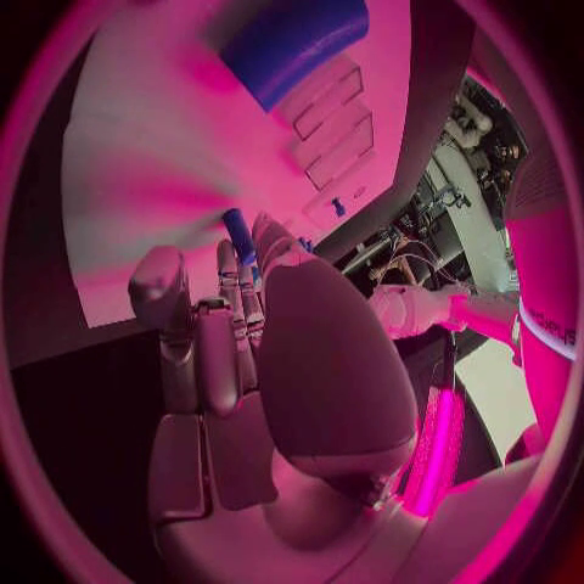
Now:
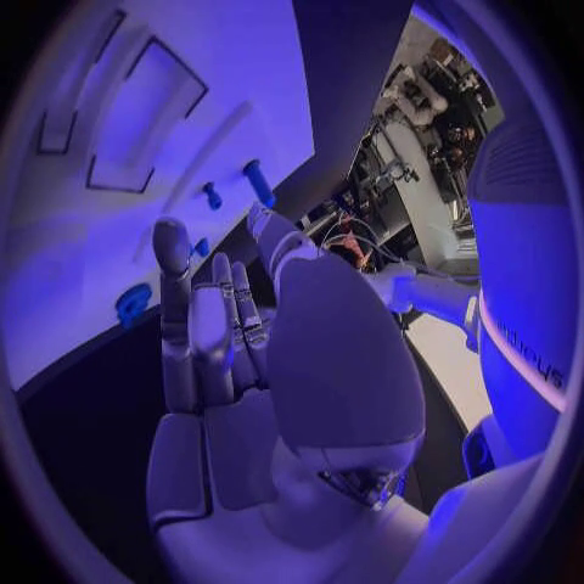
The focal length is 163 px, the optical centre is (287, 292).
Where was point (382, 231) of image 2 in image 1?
[437, 258]
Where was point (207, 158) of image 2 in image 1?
[344, 178]
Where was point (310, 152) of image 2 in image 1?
[389, 184]
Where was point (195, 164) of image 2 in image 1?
[337, 179]
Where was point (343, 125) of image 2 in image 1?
[414, 162]
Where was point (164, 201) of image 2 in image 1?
[309, 199]
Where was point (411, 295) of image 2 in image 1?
[465, 313]
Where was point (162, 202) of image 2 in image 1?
[307, 199]
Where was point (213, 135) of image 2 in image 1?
[353, 164]
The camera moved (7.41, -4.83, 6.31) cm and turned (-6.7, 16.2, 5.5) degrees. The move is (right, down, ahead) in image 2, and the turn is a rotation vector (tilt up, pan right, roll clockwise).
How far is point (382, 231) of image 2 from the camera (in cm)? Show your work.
Same point in image 1: (437, 258)
Lens distortion: too large to triangulate
Estimated depth ≈ 122.4 cm
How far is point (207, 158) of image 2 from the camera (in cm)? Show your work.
Same point in image 1: (344, 178)
Lens distortion: too large to triangulate
Estimated depth ≈ 10.8 cm
